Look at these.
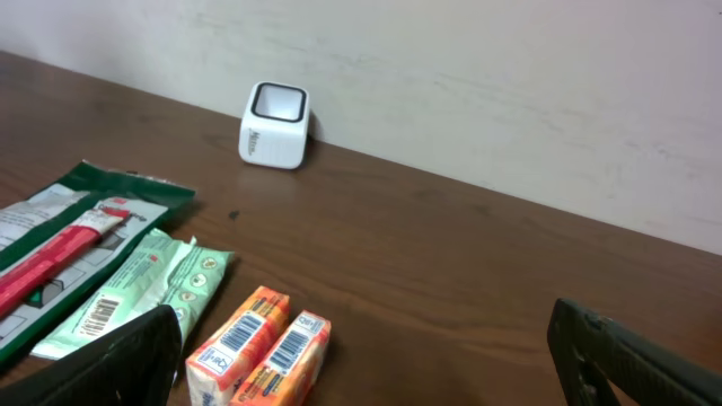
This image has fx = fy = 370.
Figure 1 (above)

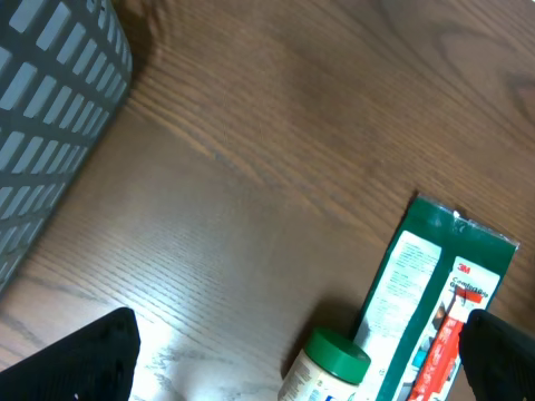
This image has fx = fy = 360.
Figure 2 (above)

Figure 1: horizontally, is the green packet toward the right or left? Left
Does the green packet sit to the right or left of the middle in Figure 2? Right
